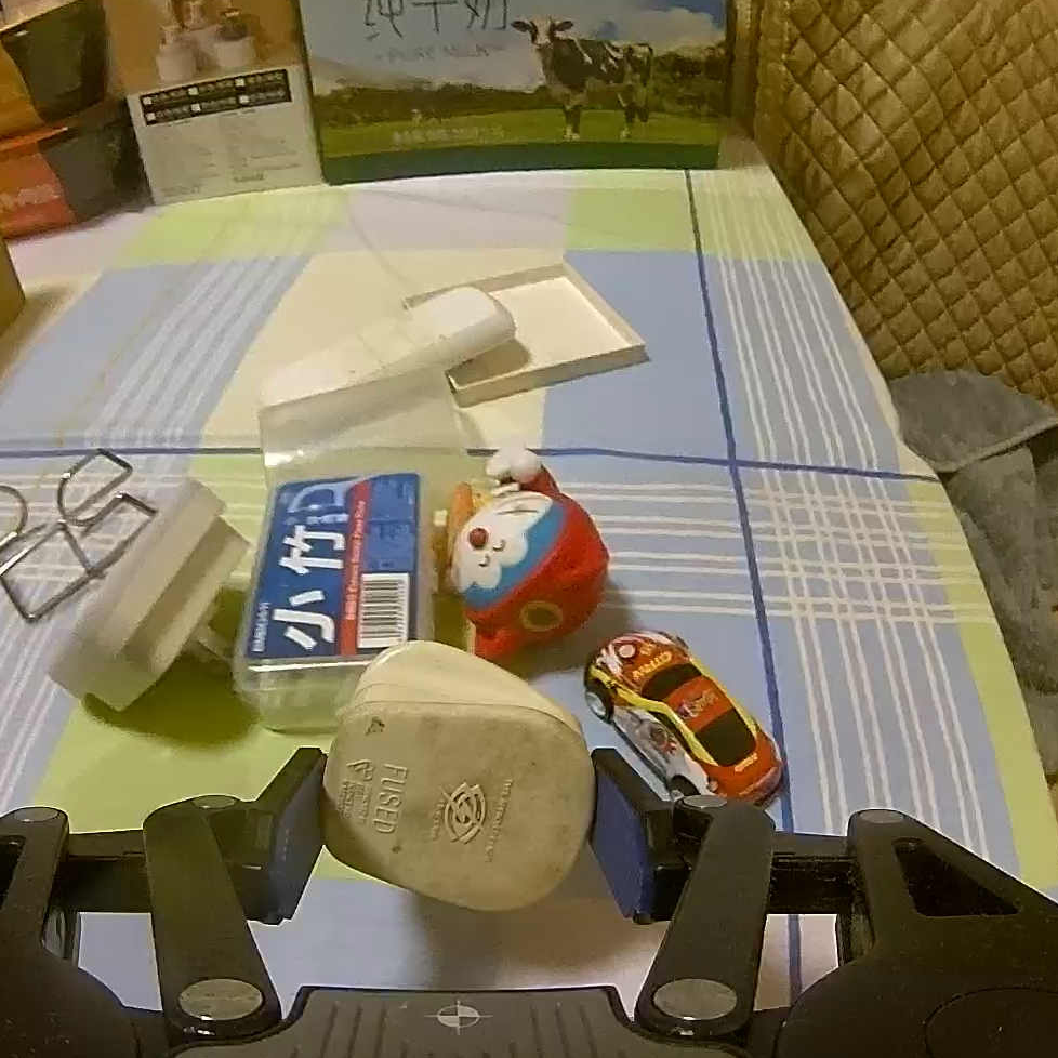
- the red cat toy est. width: 44 mm
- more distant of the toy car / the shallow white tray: the shallow white tray
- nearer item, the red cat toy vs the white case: the red cat toy
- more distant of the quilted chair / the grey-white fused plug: the quilted chair
